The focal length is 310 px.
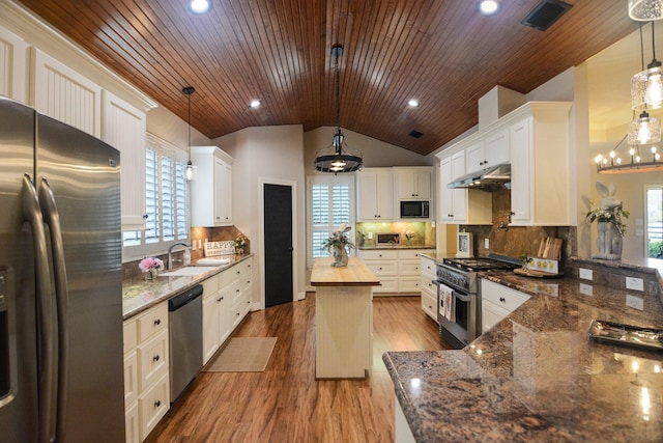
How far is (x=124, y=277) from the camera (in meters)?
2.81

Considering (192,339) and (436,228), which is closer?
(192,339)

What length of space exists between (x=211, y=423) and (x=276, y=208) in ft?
12.1

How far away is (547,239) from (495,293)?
788 millimetres

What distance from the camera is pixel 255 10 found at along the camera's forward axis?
8.37ft

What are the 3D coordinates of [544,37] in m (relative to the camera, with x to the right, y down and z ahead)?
(1.74, -1.50, 2.51)

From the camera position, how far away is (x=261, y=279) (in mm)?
5312

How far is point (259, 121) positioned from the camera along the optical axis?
5.29 metres

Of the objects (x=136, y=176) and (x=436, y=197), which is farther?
(x=436, y=197)

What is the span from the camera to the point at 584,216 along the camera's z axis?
274cm

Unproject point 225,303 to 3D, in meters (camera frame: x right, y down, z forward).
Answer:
(-1.27, 0.98, 3.68)

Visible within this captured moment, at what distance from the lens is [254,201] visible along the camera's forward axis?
5320 mm

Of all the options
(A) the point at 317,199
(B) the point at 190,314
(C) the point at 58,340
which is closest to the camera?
(C) the point at 58,340

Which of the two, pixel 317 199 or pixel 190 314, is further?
pixel 317 199

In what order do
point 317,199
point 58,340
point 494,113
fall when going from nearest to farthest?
point 58,340, point 494,113, point 317,199

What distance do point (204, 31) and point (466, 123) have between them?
12.0 feet

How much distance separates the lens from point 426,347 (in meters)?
3.65

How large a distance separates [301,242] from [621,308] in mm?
4702

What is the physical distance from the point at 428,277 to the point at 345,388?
7.93 ft

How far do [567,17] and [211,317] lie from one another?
403 centimetres

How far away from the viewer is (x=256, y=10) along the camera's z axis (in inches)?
101

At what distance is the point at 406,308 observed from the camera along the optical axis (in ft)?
17.3

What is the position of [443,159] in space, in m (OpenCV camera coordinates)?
(1.73, -0.96, 4.73)
